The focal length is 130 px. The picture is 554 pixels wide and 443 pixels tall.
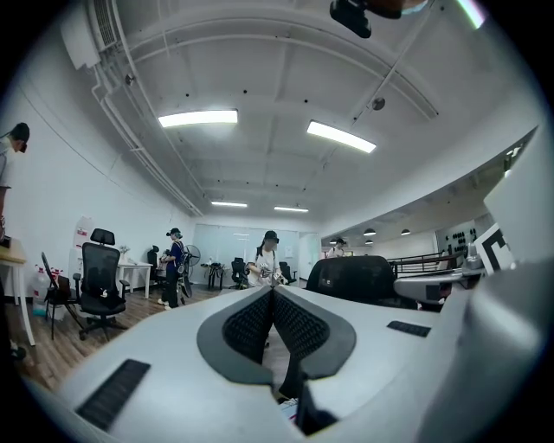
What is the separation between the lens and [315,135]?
261.3 centimetres

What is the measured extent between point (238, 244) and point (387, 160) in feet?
18.575

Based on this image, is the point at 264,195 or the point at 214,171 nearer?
the point at 214,171

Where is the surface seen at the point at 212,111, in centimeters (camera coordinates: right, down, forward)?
(-82.4, -143.2, 129.2)

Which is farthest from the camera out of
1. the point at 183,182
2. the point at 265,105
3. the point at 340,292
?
the point at 183,182

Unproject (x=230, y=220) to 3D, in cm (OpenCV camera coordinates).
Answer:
(-194.9, -4.7, 542.6)

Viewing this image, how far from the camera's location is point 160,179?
2533 millimetres

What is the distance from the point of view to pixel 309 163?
142.47 inches

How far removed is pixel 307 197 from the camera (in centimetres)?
537.8

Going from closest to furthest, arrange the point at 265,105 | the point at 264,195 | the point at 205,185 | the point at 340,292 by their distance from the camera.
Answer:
the point at 340,292, the point at 265,105, the point at 205,185, the point at 264,195

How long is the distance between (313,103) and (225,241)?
5185 mm

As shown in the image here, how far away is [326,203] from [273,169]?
305.8cm

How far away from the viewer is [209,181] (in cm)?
450.8

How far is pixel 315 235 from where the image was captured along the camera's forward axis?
19.402 ft

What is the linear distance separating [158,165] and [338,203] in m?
5.925

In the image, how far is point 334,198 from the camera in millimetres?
5084

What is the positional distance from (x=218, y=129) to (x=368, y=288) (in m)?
3.517

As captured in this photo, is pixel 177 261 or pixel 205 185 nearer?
pixel 177 261

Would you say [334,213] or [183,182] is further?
[334,213]

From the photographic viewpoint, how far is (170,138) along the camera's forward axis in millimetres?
2419

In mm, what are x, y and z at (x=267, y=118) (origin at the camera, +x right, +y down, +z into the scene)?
(-184, -2104, 2244)

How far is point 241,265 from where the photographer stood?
13.291 feet

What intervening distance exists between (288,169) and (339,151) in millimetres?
1584
